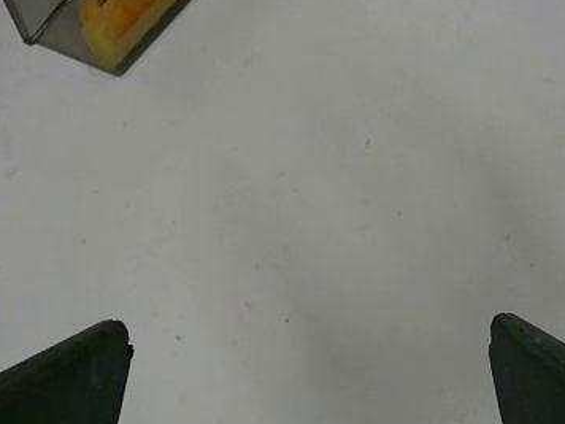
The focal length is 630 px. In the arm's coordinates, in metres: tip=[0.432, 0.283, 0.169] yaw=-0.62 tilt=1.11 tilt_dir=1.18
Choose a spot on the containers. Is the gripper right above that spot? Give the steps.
Containers: at (75, 24)
Spot straight below the gripper: (456, 345)
Offset right in the picture ~ -0.186 m
Offset up in the picture ~ 0.174 m
Picture right, in the arm's axes = (cos(yaw), sin(yaw)) = (cos(-0.62), sin(-0.62)) = (0.814, -0.581)
Picture up, in the arm's axes = (-sin(yaw), cos(yaw)) = (0.581, 0.814)
Move = offset right * picture right + offset up * picture up = -0.186 * (0.814, -0.581) + 0.174 * (0.581, 0.814) = (-0.050, 0.250) m
New position = tip + move = (0.432, 0.283) + (-0.050, 0.250) = (0.382, 0.533) m
Length of the move = sqrt((-0.050)**2 + 0.250**2) = 0.255 m
Lined up (within 0.02 m)? 0.255 >= 0.02, so no
